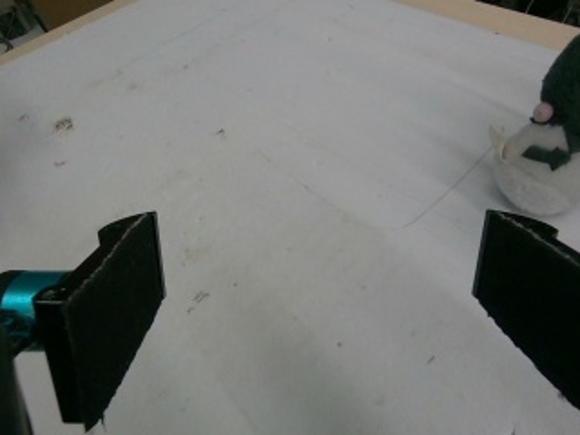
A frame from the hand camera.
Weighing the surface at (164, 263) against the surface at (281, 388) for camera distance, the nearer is the surface at (281, 388).
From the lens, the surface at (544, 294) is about 80 millimeters away.
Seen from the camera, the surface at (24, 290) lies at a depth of 71 millimeters.
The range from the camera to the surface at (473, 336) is 194 millimeters.
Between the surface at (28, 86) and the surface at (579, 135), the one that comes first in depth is the surface at (579, 135).
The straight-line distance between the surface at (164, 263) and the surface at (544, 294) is 207 millimeters.
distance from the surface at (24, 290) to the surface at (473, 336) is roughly 191 millimeters
